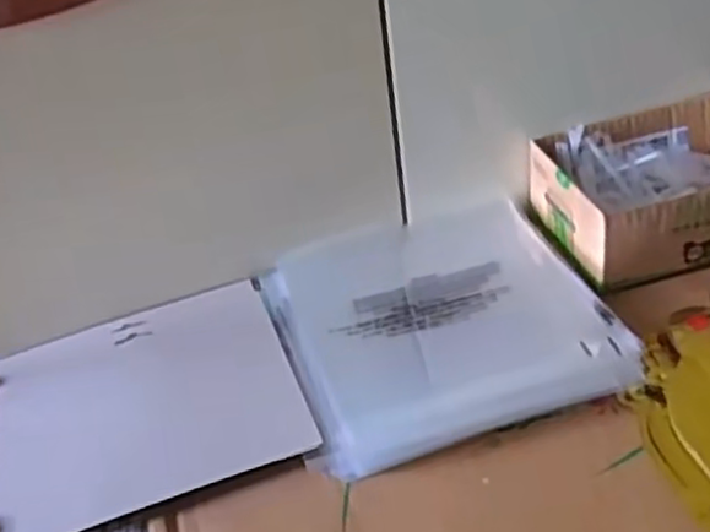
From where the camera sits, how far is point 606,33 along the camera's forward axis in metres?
0.754

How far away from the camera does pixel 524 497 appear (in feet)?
1.702

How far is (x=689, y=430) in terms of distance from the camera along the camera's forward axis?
53.5cm

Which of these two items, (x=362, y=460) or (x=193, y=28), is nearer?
(x=362, y=460)

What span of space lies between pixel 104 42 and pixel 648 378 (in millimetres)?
469

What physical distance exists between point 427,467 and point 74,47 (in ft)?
1.326

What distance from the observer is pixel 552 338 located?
1.946ft

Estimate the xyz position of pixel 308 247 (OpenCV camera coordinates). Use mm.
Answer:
(-38, -16, 720)

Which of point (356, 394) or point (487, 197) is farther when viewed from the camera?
point (487, 197)

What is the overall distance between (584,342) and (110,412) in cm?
33.0

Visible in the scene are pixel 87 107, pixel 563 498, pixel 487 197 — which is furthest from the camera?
pixel 487 197

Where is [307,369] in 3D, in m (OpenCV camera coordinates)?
(-0.033, 0.071, 0.605)

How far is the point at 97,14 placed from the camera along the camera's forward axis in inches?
26.48

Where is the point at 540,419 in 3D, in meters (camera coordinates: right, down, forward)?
(0.122, 0.102, 0.573)

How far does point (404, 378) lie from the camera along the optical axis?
23.34 inches

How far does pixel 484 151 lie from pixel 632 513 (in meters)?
0.387

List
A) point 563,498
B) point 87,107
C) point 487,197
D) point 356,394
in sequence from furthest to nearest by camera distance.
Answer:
point 487,197 > point 87,107 > point 356,394 > point 563,498

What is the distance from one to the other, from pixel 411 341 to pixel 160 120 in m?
0.275

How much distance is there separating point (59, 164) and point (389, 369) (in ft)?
0.970

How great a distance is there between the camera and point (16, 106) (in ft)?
2.113

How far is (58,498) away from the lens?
0.562 metres

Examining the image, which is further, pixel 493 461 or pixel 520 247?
pixel 520 247

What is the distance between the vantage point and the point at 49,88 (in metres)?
0.658
